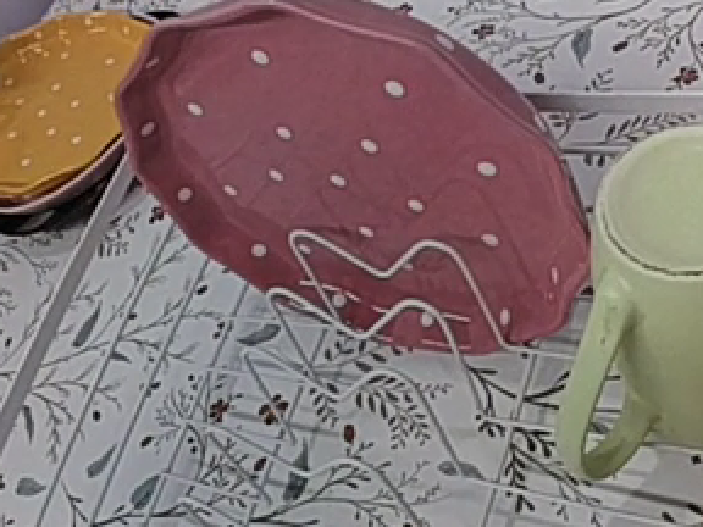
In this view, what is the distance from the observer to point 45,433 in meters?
0.49

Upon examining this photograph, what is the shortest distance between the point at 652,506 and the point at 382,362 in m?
0.15

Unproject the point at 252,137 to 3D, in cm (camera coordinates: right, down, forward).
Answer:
(-3.9, -5.0, 32.7)

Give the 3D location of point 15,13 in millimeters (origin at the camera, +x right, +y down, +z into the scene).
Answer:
(-394, -305, 908)

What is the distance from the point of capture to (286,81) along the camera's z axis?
29.2 cm

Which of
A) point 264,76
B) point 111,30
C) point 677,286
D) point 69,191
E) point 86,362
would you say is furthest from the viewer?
point 111,30

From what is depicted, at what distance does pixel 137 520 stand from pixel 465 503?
0.603 ft

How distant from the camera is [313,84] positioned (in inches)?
11.33

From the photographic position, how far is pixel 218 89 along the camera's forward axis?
1.017 feet

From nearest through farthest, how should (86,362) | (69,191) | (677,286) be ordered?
(677,286) < (86,362) < (69,191)

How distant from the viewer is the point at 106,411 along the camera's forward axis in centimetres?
47.6

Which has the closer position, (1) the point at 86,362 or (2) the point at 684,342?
(2) the point at 684,342

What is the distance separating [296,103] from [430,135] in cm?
5.1

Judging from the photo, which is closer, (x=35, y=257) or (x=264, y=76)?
(x=264, y=76)

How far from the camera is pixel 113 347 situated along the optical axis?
501 millimetres

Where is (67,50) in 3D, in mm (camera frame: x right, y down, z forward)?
(-233, -180, 648)

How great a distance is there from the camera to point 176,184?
1.178ft

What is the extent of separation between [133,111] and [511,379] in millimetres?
199

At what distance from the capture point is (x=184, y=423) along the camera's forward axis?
1.448ft

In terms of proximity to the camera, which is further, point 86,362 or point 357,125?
point 86,362

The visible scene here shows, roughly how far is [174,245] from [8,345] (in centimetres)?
15.3

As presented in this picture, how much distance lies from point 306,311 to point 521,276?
14.7cm

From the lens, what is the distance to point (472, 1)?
1.731ft
